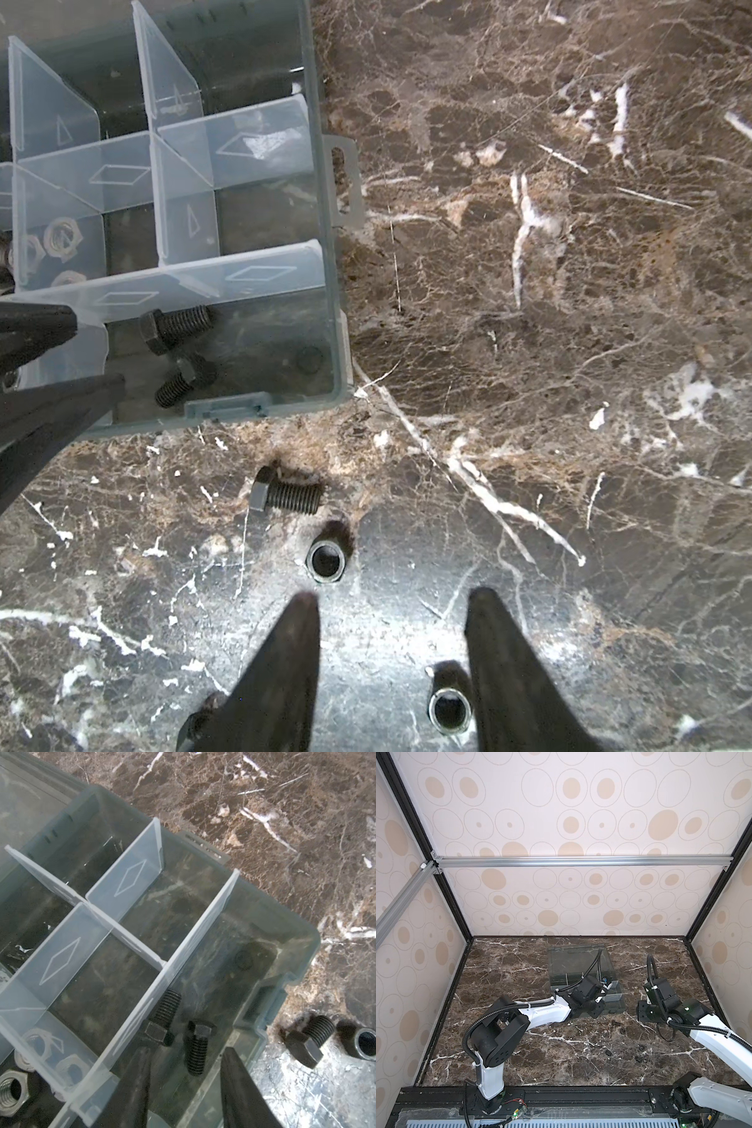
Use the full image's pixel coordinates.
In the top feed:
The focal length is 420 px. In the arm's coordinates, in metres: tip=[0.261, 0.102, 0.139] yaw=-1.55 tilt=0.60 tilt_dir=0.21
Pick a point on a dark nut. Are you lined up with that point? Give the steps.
Dark nut: pixel (449, 709)
Spot straight below the gripper: (426, 509)
Error right in the image ≈ 0.011 m
Error up in the image ≈ -0.087 m
Image right, in the arm's axes = (cos(yaw), sin(yaw)) = (cos(-1.55), sin(-1.55)) = (0.021, -1.000)
Image up, in the arm's axes = (-sin(yaw), cos(yaw)) = (1.000, 0.021)
Move = error right × image right + error up × image up = 0.011 × (0.021, -1.000) + (-0.087) × (1.000, 0.021) = (-0.087, -0.013) m
Goal = tip + move = (0.261, 0.102) + (-0.087, -0.013) = (0.174, 0.089) m
Distance to move = √((-0.087)² + (-0.013)²) = 0.088 m
Lined up (within 0.02 m)? 0.088 ≥ 0.02, so no
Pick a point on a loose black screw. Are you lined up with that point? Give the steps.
Loose black screw: pixel (286, 497)
Spot straight below the gripper: (426, 509)
Error right in the image ≈ -0.072 m
Error up in the image ≈ 0.005 m
Image right, in the arm's axes = (cos(yaw), sin(yaw)) = (cos(-1.55), sin(-1.55)) = (0.021, -1.000)
Image up, in the arm's axes = (-sin(yaw), cos(yaw)) = (1.000, 0.021)
Move = error right × image right + error up × image up = -0.072 × (0.021, -1.000) + 0.005 × (1.000, 0.021) = (0.003, 0.072) m
Goal = tip + move = (0.261, 0.102) + (0.003, 0.072) = (0.264, 0.174) m
Distance to move = √(0.003² + 0.072²) = 0.072 m
Lined up (within 0.02 m)? 0.072 ≥ 0.02, so no
